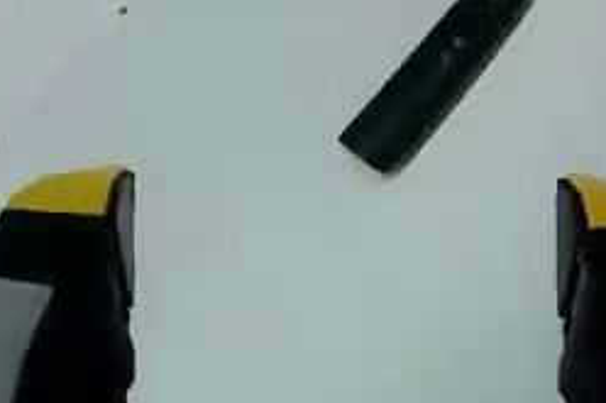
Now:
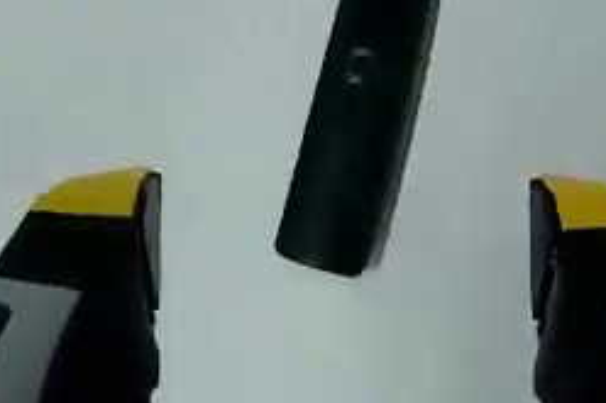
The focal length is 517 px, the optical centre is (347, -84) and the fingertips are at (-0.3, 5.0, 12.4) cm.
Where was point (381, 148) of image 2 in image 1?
[439, 97]
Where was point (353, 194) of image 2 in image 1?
[410, 119]
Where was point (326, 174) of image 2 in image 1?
[397, 102]
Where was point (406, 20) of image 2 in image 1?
[490, 31]
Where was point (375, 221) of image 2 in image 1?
[415, 137]
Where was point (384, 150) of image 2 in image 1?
[441, 98]
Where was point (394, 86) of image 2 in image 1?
[465, 65]
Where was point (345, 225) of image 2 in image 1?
[396, 137]
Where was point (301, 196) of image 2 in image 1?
[375, 110]
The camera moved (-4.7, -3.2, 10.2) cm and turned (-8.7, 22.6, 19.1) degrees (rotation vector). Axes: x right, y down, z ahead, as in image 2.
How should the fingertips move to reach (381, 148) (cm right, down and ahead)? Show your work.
In image 1: (439, 97)
Lens distortion: large, but it mostly cancels out here
Corrected for the turn = (439, 97) rotated by (8.7, -22.6, -19.1) degrees = (276, 7)
Disparity in y = 7 − 148 = -141 px
Pixels from centre = 7 − (-84) = 91 px
Depth = (focal length × move down − pixels from centre × move ahead) / disparity = (517 × (-3.2) − 91 × 10.2) / (-141) = (-1654.4 − 928.2) / (-141) = -2582.6 / (-141) = 18.3 cm
Right of the camera ≈ 1.3 cm
Down from the camera ≈ 8.9 cm
From the fingertips = (right, down, depth) − fingertips = (1.3, 8.9, 18.3) − (-0.3, 5.0, 12.4) = (1.6, 3.9, 5.9) cm
Between the fingers? no
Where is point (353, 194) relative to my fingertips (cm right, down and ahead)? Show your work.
In image 1: (410, 119)
Lens distortion: too large to triangulate
Depth ≈ 17.3 cm
Right of the camera ≈ 0.2 cm
Down from the camera ≈ 10.4 cm
From the fingertips = (right, down, depth) − fingertips = (0.2, 10.4, 17.3) − (-0.3, 5.0, 12.4) = (0.5, 5.4, 4.9) cm
Between the fingers? no
